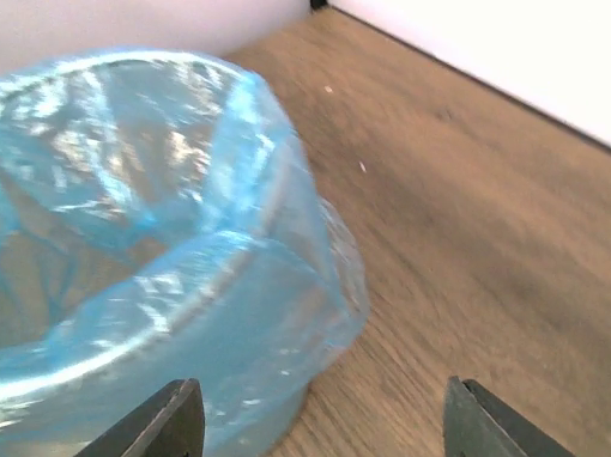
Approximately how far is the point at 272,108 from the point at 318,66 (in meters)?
0.547

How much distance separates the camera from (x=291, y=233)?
0.715 feet

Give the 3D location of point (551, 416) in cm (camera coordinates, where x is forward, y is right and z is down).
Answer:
(38.4, 20.8, 15.9)

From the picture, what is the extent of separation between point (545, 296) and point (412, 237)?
14.8 centimetres

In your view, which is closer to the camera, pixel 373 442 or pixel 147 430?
pixel 147 430

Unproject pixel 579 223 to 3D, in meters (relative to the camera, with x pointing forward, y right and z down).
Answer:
(0.506, 0.302, -0.006)

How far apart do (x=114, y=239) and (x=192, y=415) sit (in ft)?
0.961

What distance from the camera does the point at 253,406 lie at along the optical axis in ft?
0.728

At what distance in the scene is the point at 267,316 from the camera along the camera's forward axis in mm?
212

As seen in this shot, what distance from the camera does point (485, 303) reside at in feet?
1.506

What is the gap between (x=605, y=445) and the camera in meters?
0.364

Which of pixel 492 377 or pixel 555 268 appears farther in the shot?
pixel 555 268

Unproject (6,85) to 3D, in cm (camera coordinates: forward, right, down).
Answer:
(30.0, -19.0, -9.1)

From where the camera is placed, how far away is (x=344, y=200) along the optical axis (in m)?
0.571

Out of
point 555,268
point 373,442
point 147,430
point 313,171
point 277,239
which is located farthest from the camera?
point 313,171

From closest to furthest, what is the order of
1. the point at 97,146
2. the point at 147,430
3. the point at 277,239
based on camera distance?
1. the point at 147,430
2. the point at 277,239
3. the point at 97,146

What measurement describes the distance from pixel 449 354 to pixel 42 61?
2.352 feet

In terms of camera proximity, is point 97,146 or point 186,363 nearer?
point 186,363

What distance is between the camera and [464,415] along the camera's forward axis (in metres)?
0.081

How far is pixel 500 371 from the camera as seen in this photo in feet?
1.359

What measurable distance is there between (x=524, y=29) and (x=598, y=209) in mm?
265

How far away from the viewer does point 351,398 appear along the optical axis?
416 mm

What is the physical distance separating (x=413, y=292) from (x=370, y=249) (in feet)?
0.234
